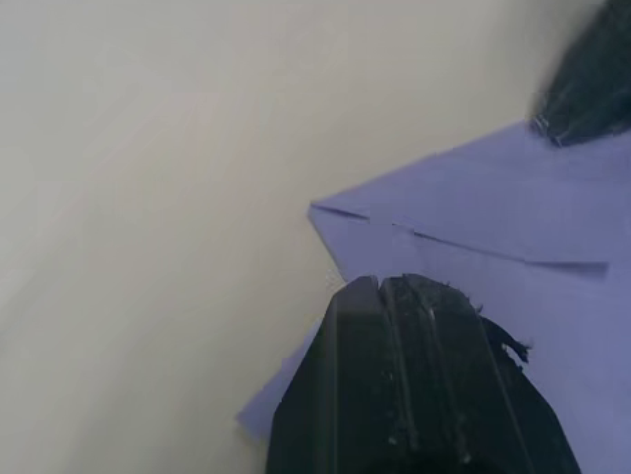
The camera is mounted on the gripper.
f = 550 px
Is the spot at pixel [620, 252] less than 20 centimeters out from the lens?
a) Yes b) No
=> a)
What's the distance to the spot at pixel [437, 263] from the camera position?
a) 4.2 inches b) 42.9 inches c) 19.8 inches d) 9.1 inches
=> a)
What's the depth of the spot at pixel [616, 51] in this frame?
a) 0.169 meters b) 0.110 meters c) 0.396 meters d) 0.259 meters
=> b)
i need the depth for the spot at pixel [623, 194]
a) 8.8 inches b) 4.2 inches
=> b)
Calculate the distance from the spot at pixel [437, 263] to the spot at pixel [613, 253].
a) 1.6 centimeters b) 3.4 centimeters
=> b)
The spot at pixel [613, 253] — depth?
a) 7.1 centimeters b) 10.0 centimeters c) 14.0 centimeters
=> b)
